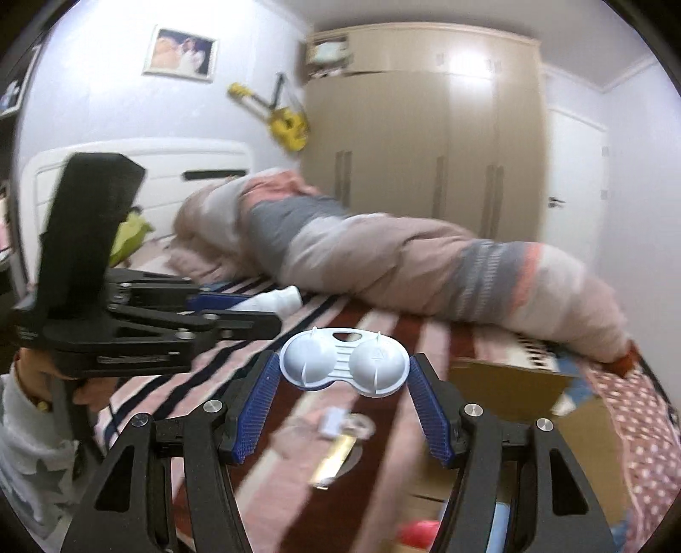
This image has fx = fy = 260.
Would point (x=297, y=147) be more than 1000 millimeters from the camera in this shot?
yes
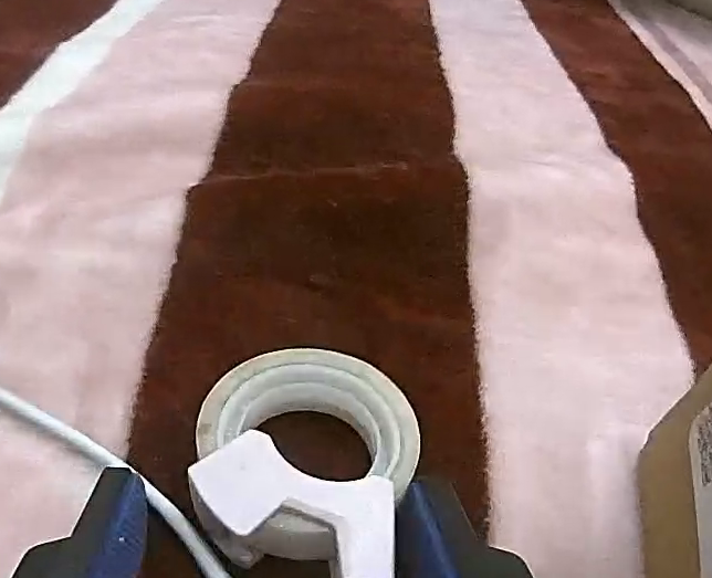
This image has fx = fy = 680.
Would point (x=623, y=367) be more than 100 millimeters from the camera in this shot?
yes
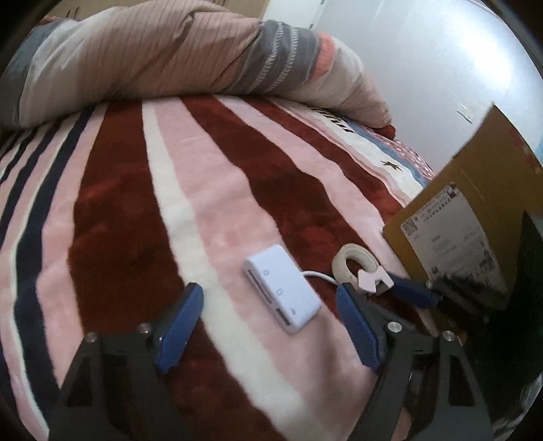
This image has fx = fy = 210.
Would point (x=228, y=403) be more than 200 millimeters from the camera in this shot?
no
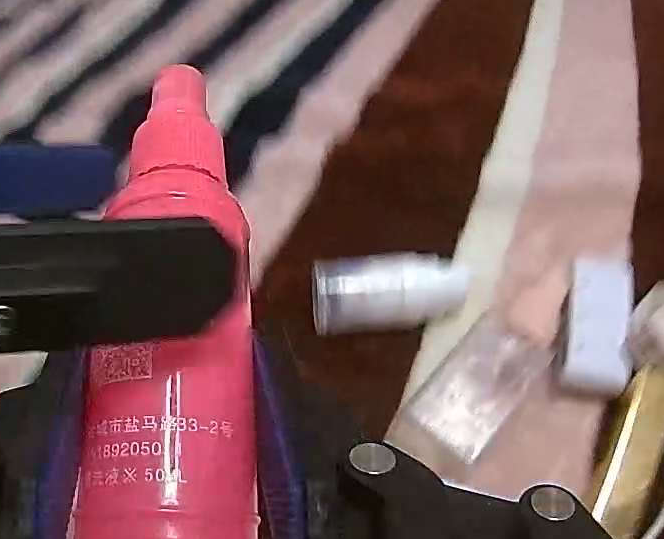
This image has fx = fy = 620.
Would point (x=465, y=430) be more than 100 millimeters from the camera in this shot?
yes
